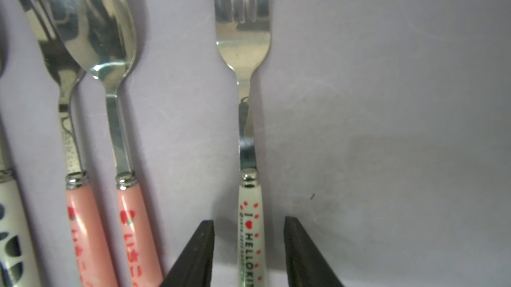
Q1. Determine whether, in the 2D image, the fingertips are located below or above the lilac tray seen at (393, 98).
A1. Below

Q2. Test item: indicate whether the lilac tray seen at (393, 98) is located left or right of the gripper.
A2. Right

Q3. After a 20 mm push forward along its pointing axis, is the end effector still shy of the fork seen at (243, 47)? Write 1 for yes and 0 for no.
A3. 1

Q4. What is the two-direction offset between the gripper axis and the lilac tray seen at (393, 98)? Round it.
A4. 6 cm to the right, 6 cm up

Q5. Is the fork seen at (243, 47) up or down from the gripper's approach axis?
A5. Up

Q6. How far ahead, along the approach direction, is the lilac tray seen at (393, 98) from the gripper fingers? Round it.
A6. 2 cm

